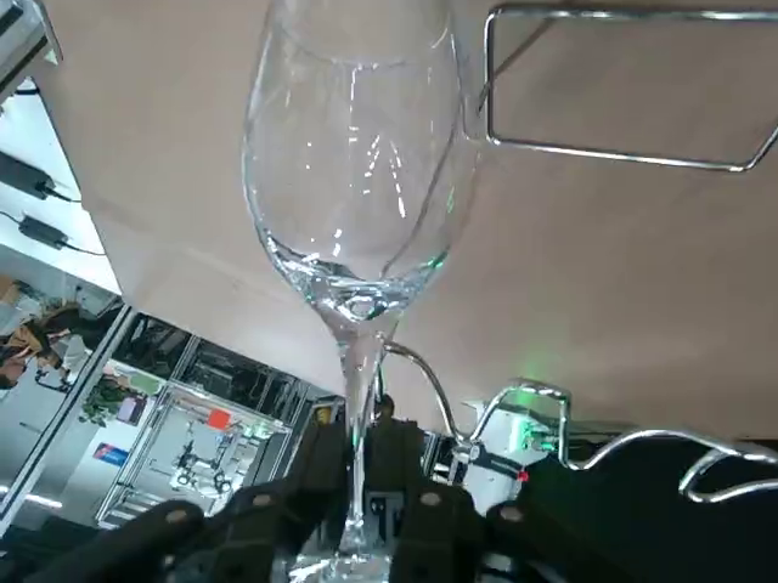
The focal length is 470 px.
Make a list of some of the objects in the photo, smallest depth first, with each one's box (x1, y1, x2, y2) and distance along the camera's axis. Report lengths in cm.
1. black power adapter: [0, 152, 55, 200]; 79.1 cm
2. black power adapter: [18, 215, 69, 250]; 105.7 cm

